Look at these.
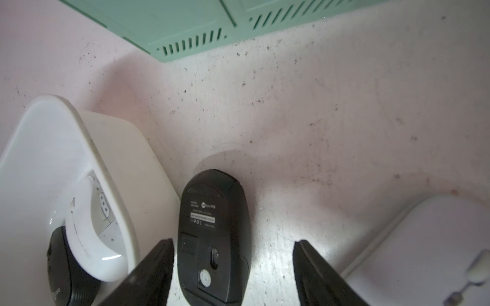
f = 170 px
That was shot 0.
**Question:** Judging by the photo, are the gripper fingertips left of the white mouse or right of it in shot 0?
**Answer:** right

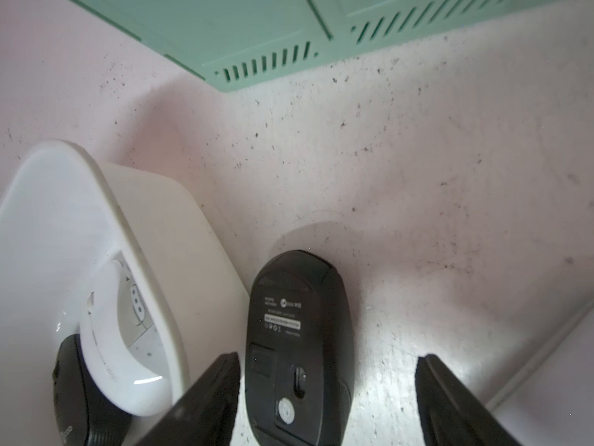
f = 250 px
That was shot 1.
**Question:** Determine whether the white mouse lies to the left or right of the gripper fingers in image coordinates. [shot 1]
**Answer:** left

